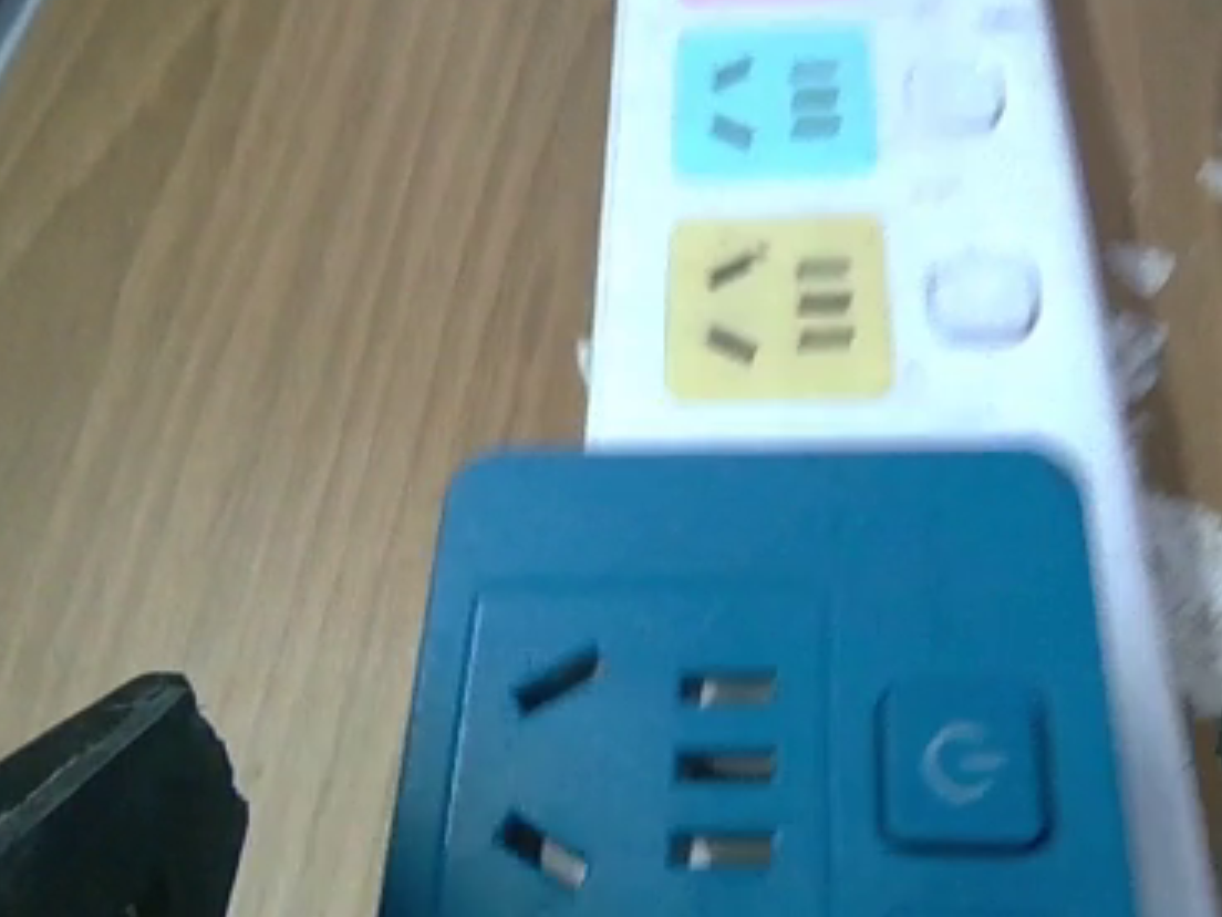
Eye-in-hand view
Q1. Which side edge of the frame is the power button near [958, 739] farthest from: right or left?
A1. left

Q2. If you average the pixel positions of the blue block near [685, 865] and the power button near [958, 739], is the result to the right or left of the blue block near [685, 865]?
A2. right

